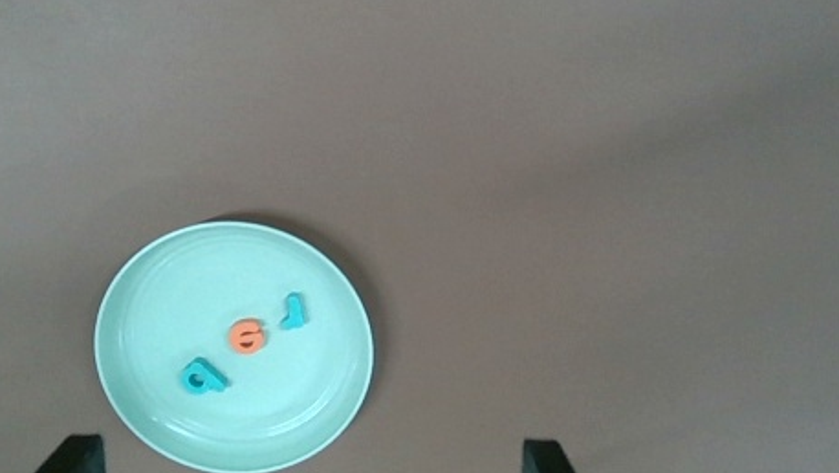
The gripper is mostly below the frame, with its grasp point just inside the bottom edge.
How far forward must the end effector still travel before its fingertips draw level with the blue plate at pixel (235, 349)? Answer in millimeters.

Something like 352mm.

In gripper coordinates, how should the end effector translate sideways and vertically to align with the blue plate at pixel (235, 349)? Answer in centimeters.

Move 8.3cm to the left and 9.4cm down.

